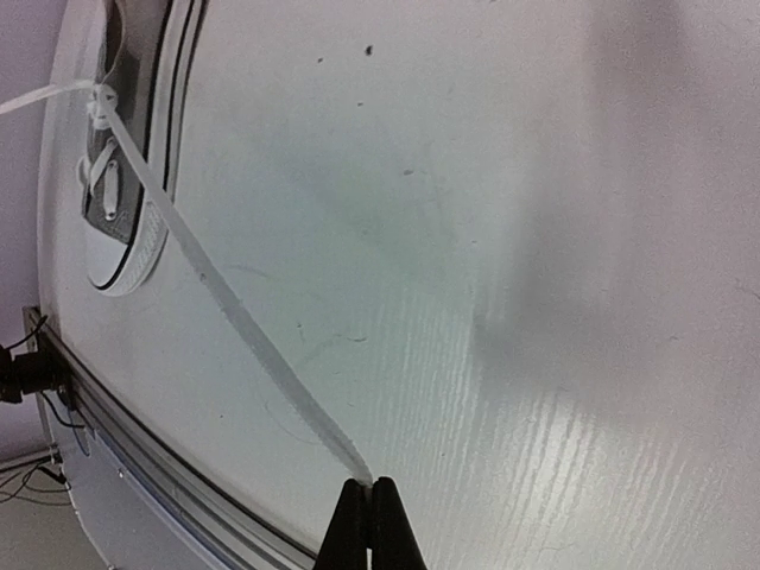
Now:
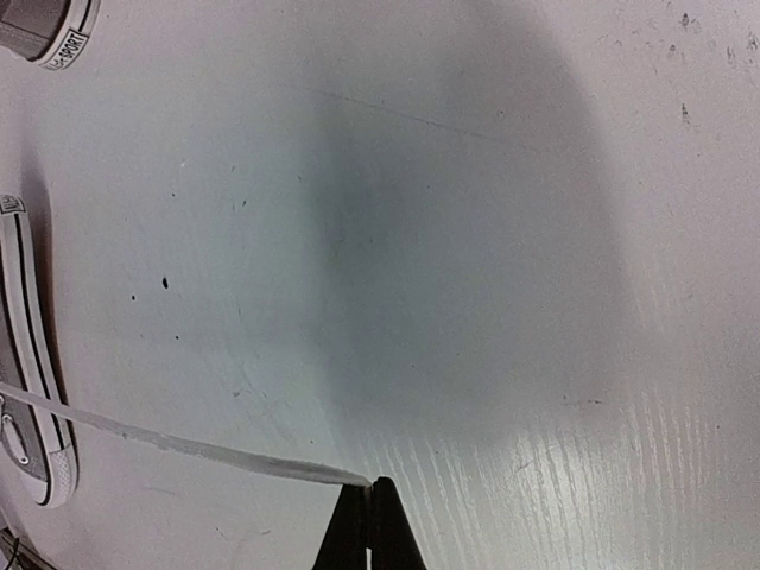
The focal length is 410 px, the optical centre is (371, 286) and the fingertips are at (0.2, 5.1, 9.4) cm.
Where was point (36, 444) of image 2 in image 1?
[134, 193]
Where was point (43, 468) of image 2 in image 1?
[130, 227]
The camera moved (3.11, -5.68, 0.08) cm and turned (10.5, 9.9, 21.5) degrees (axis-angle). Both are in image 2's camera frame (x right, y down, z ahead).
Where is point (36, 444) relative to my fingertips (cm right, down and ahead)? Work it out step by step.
Same point in image 1: (134, 193)
Lens distortion: too large to triangulate
Depth by eye: about 20.2 cm
Right of the camera: about -23.1 cm
Down from the camera: about 11.0 cm
Offset = (right, down, depth) - fingertips = (-23.1, 11.0, 20.2) - (0.2, 5.1, 9.4) = (-23.3, 5.9, 10.8) cm
Would closing now pinch that exact spot? no
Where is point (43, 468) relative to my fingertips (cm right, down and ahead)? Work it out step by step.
Same point in image 1: (130, 227)
Lens distortion: too large to triangulate
Depth by eye: about 20.4 cm
Right of the camera: about -23.1 cm
Down from the camera: about 12.9 cm
Offset = (right, down, depth) - fingertips = (-23.1, 12.9, 20.4) - (0.2, 5.1, 9.4) = (-23.3, 7.8, 11.0) cm
Would closing now pinch that exact spot? no
